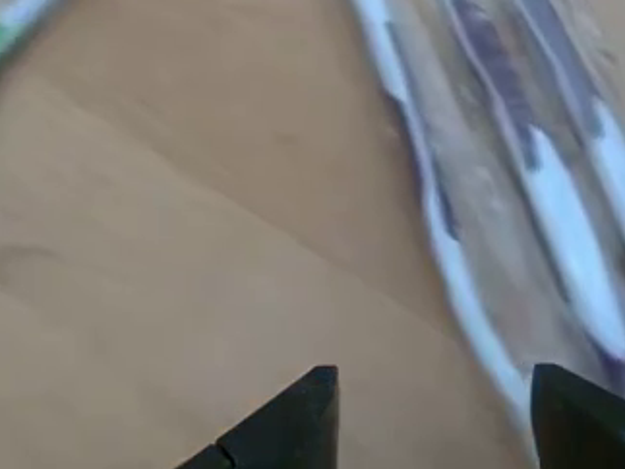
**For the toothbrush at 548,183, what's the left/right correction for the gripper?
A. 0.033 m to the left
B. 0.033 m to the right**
B. 0.033 m to the right

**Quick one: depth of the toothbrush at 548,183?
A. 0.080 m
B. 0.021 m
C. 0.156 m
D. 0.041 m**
C. 0.156 m

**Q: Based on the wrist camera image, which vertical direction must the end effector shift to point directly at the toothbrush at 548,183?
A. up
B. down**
A. up

